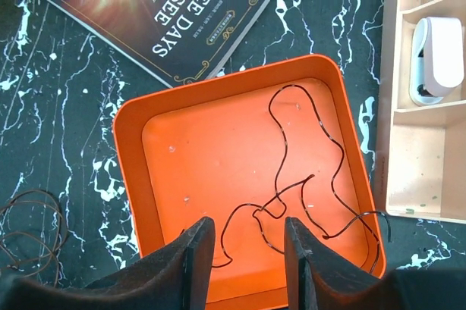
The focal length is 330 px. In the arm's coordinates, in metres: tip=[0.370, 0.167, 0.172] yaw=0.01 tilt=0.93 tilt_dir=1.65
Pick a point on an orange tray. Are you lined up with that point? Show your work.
Orange tray: pixel (200, 142)
Going straight down, the gripper lands at: (270, 212)
Error right in the image ≈ -0.064 m
Error up in the image ≈ 0.067 m
Image right, in the arm's axes = (cos(yaw), sin(yaw)) = (cos(0.01), sin(0.01)) = (1.000, 0.010)
Image up, in the arm's axes = (-sin(yaw), cos(yaw)) = (-0.010, 1.000)
Move = error right × image right + error up × image up = -0.064 × (1.000, 0.010) + 0.067 × (-0.010, 1.000) = (-0.065, 0.066) m
Target = tip + move = (0.370, 0.167) + (-0.065, 0.066) = (0.305, 0.233) m
Length of the move = √((-0.065)² + 0.066²) = 0.093 m
Lined up (within 0.02 m)? 0.093 ≥ 0.02, so no
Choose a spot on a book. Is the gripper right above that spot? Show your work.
Book: pixel (180, 36)
Going straight down, the gripper lands at: (270, 212)
Error right in the image ≈ -0.080 m
Error up in the image ≈ 0.163 m
Image right, in the arm's axes = (cos(yaw), sin(yaw)) = (cos(0.01), sin(0.01)) = (1.000, 0.010)
Image up, in the arm's axes = (-sin(yaw), cos(yaw)) = (-0.010, 1.000)
Move = error right × image right + error up × image up = -0.080 × (1.000, 0.010) + 0.163 × (-0.010, 1.000) = (-0.082, 0.162) m
Target = tip + move = (0.370, 0.167) + (-0.082, 0.162) = (0.288, 0.329) m
Length of the move = √((-0.082)² + 0.162²) = 0.182 m
Lined up (within 0.02 m)? 0.182 ≥ 0.02, so no
